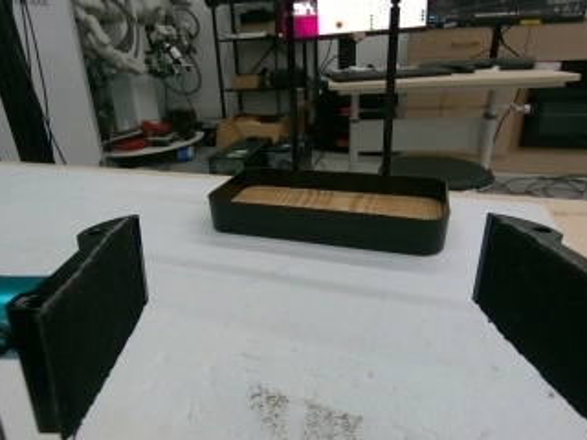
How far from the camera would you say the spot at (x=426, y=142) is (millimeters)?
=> Roughly 1877 mm.
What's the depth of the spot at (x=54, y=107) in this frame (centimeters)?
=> The depth is 209.7 cm.
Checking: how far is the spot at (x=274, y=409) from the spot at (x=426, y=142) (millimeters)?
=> That's roughly 1860 mm.
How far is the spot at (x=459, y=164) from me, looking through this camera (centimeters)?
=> The spot at (x=459, y=164) sits about 122.5 cm away.
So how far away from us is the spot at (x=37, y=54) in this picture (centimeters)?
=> The camera is 194.7 cm from the spot at (x=37, y=54).
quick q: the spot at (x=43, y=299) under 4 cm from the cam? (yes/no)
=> No.
